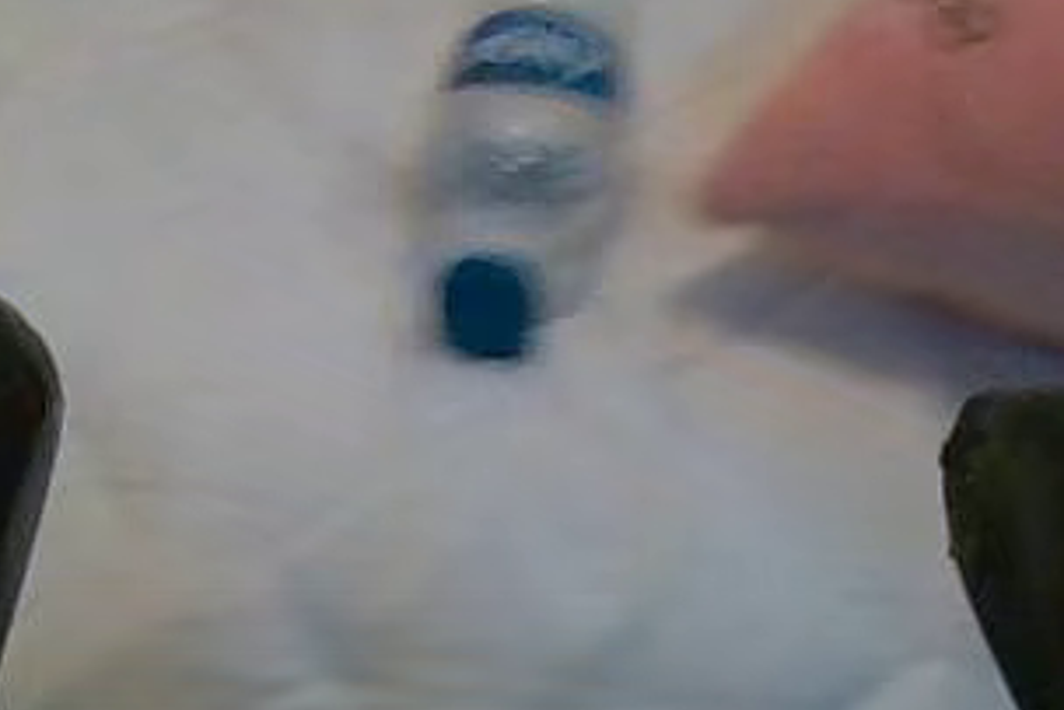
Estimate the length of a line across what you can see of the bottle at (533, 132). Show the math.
Actual span ~ 5.8 cm
Edges: (430, 126), (625, 139)
Apparent span = sqrt((625 - 430)**2 + (139 - 126)**2) = 195 px
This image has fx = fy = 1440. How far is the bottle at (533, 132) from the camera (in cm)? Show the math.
Depth = focal length * actual span / apparent span = 1440 * 5.8 / 195 = 42.8 cm
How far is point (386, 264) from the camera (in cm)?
42.1
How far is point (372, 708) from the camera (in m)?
0.33
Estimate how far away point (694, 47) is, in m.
0.55
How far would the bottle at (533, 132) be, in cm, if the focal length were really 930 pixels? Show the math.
Depth = focal length * actual span / apparent span = 930 * 5.8 / 195 = 27.7 cm
